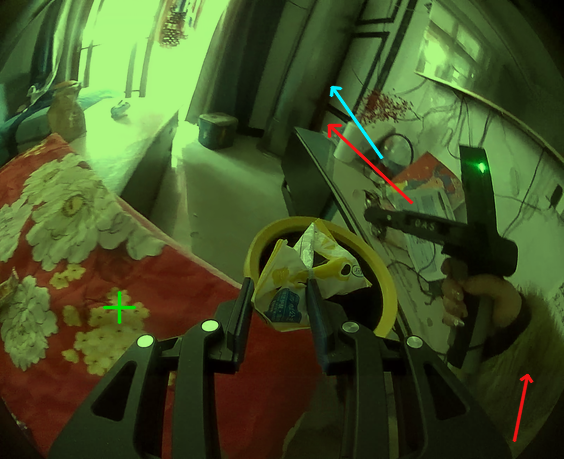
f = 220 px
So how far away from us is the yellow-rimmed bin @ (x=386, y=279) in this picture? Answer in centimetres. 36.7 centimeters
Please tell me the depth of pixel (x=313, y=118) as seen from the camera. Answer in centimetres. 166.7 centimeters
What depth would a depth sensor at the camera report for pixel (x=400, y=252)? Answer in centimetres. 58.0 centimeters
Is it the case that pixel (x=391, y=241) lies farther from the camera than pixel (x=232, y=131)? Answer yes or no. no
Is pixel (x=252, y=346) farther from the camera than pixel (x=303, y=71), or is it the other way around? pixel (x=303, y=71)
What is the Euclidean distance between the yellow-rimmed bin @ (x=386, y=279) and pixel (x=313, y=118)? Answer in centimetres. 167.7 centimeters
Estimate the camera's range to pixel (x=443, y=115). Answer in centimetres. 64.1 centimeters
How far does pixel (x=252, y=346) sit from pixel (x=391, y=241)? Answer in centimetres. 56.4 centimeters
